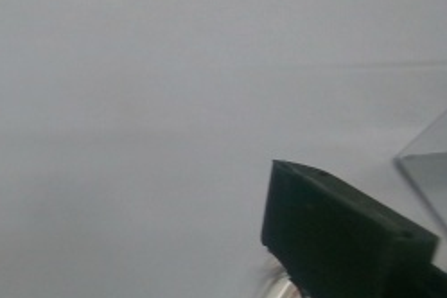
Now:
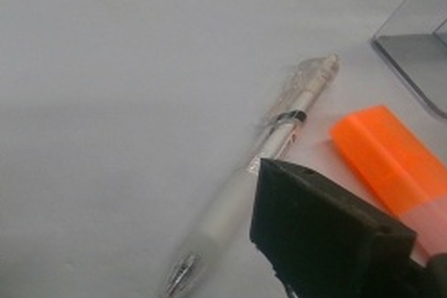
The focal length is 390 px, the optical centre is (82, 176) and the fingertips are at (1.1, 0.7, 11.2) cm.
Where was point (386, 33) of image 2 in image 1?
[414, 152]
